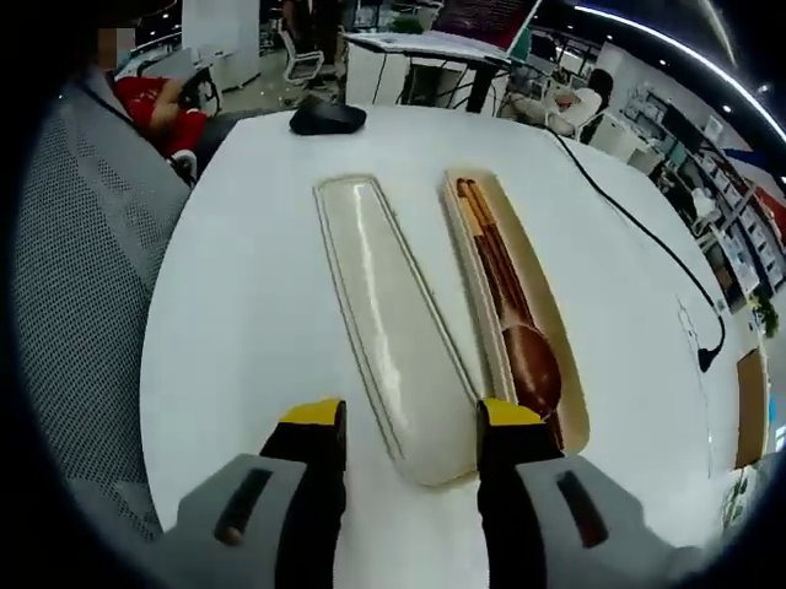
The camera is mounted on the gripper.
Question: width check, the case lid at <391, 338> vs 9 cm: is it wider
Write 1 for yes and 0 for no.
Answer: 0

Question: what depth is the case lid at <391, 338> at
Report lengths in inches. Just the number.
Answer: 5.8

